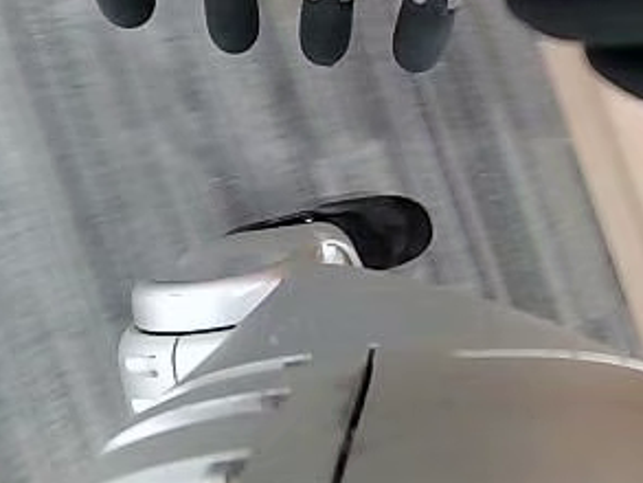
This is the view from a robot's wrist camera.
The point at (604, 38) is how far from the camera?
0.063 meters
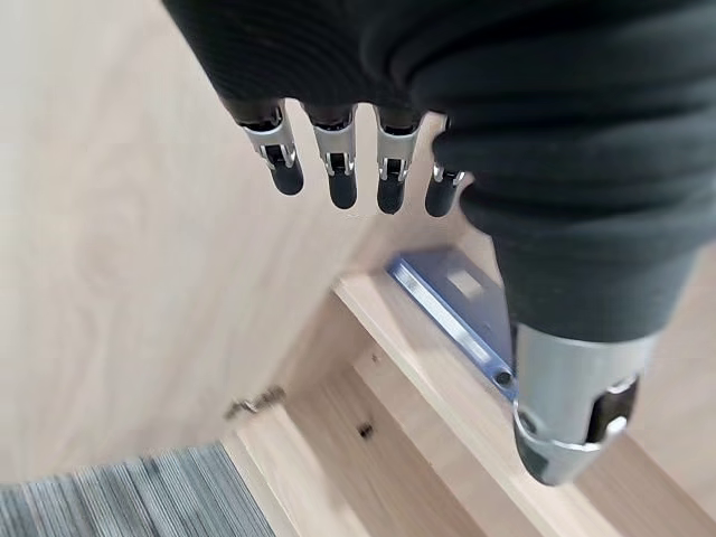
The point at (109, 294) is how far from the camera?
0.305 meters
